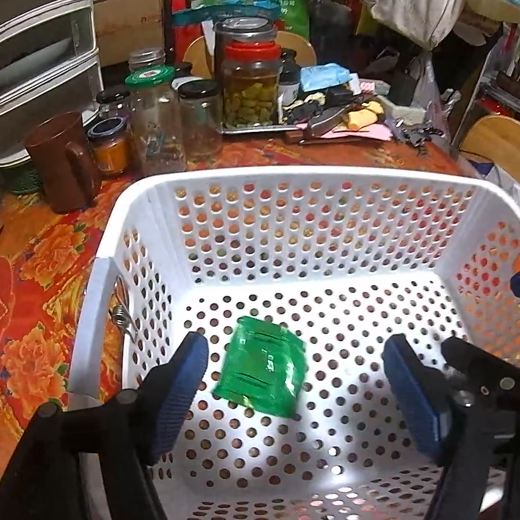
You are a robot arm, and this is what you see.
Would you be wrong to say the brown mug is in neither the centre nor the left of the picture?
yes
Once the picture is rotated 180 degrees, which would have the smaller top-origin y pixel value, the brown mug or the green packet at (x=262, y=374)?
the green packet
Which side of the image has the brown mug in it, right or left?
left
